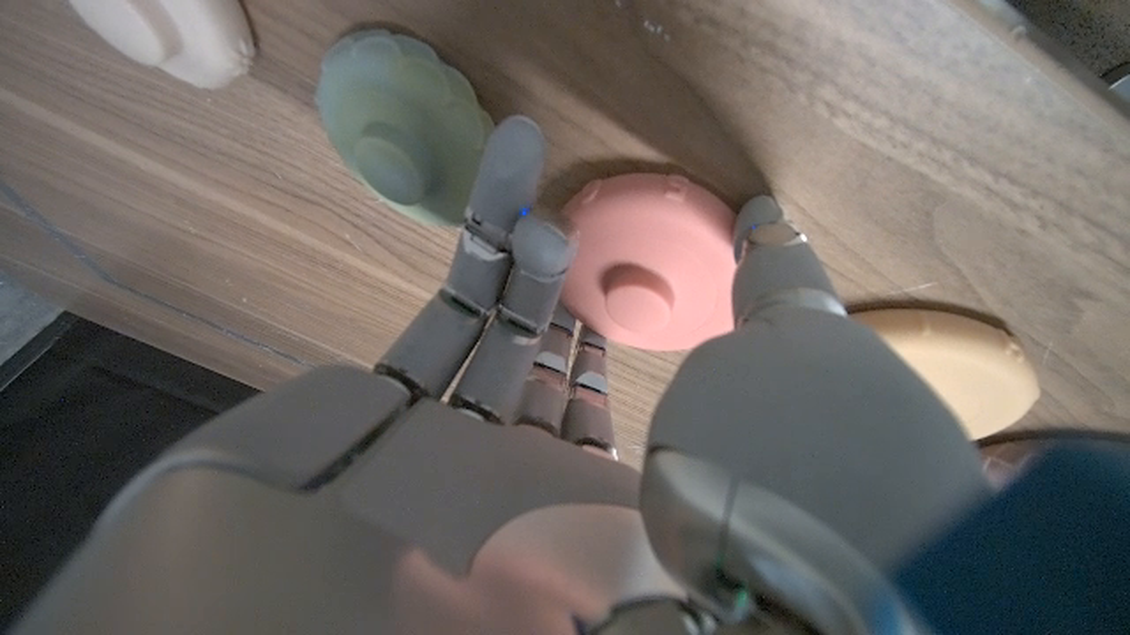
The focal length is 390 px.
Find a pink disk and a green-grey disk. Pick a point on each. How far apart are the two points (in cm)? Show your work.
Pink disk: at (652, 279), depth ~ 13.2 cm
Green-grey disk: at (403, 120), depth ~ 12.3 cm
Difference across the image ~ 9.1 cm
Depth difference = 13.2 - 12.3 = 0.9 cm
Straight-line distance = sqrt(difference across the image**2 + depth difference**2) = sqrt(9.1**2 + 0.9**2) = 9.1 cm
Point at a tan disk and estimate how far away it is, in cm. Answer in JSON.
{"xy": [954, 360], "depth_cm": 14.1}
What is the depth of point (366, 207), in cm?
19.5
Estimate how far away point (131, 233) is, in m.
0.302
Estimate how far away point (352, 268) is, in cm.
24.7
